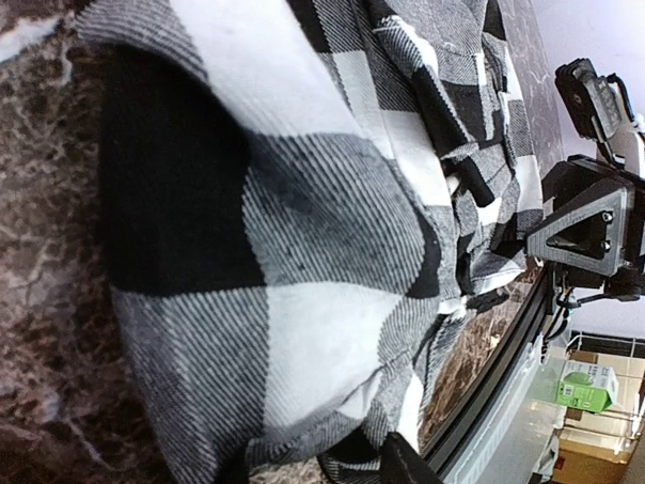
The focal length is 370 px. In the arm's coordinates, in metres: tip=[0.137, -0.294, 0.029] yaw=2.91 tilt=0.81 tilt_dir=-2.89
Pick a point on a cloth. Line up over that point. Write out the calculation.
Cloth: at (307, 261)
Where the gripper would land: (265, 429)
Gap right in the picture ≈ -0.011 m (as if seen from straight overhead; perspective puts the point's pixel right of the landing spot)
Gap up in the picture ≈ 0.055 m
Picture right, in the arm's axes = (cos(yaw), sin(yaw)) = (cos(2.91), sin(2.91)) = (-0.973, 0.230)
Picture up, in the arm's axes = (-sin(yaw), cos(yaw)) = (-0.230, -0.973)
Move = gap right · picture right + gap up · picture up = -0.011 · (-0.973, 0.230) + 0.055 · (-0.230, -0.973) = (-0.002, -0.056) m
Target = tip + move = (0.137, -0.294) + (-0.002, -0.056) = (0.135, -0.350) m
Distance to move = √((-0.002)² + (-0.056)²) = 0.056 m
Lined up already (within 0.02 m)? 0.056 ≥ 0.02, so no
